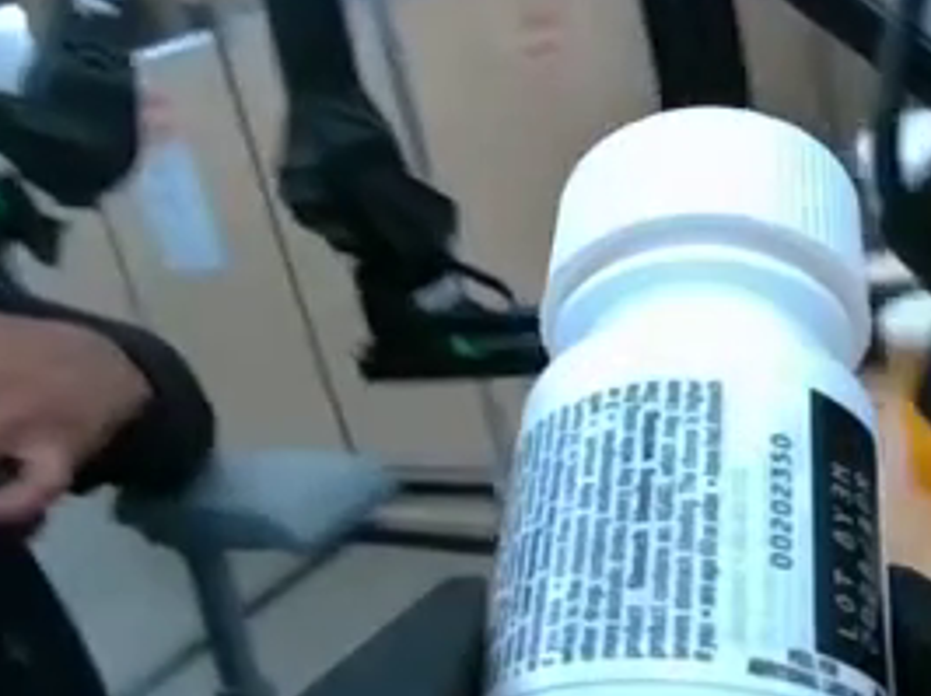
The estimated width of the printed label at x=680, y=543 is 3.1 centimetres.
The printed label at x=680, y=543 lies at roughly 8.8 centimetres from the camera.
